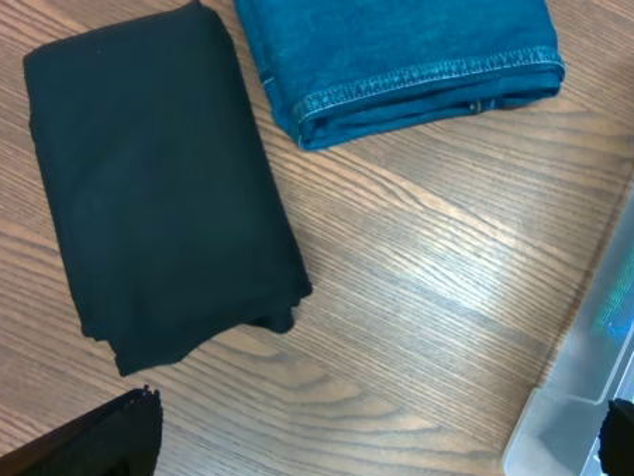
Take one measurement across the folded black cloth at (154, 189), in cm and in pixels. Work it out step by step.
Real size ≈ 14.8 cm
Edges: (53, 218), (266, 159)
Apparent size = √((266 − 53)² + (218 − 159)²) = 221 px
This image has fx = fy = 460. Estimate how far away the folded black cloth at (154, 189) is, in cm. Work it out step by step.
Distance from the camera = focal length × real size / apparent size = 460 × 14.8 / 221 = 30.8 cm
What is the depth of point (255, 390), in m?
0.34
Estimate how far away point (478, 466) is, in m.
0.35
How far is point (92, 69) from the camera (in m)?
0.31
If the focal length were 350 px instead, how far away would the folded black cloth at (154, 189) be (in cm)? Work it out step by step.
Distance from the camera = focal length × real size / apparent size = 350 × 14.8 / 221 = 23.4 cm
